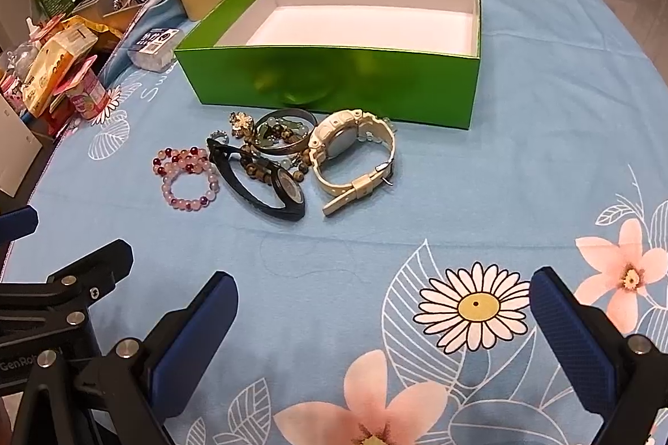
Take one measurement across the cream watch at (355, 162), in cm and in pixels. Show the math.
Physical span ~ 6.4 cm
Opposite edges: (342, 111), (364, 197)
Span in pixels = sqrt((364 - 342)**2 + (197 - 111)**2) = 89 px
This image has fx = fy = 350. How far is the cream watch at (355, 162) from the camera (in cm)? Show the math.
Depth = focal length * physical span / span in pixels = 350 * 6.4 / 89 = 25.2 cm
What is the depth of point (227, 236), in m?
0.240
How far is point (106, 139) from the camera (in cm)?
31.4
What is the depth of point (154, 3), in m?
0.396
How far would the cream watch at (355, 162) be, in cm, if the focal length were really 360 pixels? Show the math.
Depth = focal length * physical span / span in pixels = 360 * 6.4 / 89 = 25.9 cm
